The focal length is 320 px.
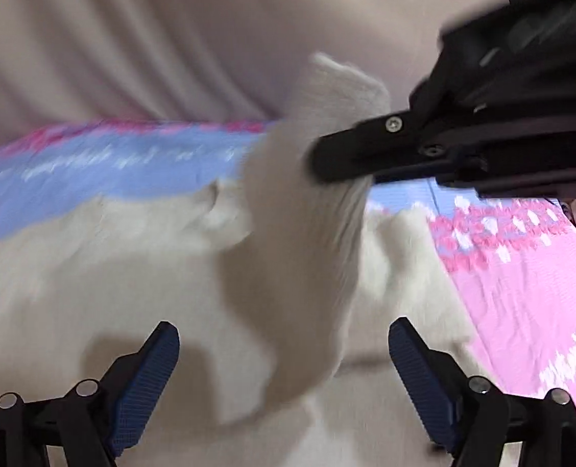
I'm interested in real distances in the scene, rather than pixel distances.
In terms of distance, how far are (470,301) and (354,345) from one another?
0.201 meters

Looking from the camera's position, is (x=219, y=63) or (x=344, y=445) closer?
(x=344, y=445)

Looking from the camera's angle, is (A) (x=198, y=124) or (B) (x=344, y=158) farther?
(A) (x=198, y=124)

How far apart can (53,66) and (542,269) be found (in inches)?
34.79

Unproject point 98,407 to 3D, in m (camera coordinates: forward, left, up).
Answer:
(0.062, 0.049, -0.045)

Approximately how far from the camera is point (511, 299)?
0.377m

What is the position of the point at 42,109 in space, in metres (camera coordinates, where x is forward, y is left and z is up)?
(0.364, 0.393, 0.203)

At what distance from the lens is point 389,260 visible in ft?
1.176

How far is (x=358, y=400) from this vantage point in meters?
0.233

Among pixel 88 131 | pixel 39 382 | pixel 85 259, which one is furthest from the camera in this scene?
pixel 88 131

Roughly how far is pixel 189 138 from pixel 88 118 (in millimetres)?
185

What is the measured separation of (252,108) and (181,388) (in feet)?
1.399

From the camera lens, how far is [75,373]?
189 mm

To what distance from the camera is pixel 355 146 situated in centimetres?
10.8

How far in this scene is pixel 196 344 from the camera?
0.783 ft

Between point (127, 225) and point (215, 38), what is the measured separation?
0.270 m

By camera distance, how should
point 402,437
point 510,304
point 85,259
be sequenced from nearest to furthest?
point 402,437 < point 85,259 < point 510,304

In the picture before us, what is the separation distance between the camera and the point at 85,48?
1.054 feet

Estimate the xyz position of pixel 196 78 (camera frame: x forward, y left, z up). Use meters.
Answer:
(0.422, 0.136, 0.235)

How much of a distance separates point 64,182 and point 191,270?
25.3 cm

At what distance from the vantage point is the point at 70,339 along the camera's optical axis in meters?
0.207

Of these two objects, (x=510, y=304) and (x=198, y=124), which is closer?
(x=510, y=304)

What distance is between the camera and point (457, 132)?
80 millimetres
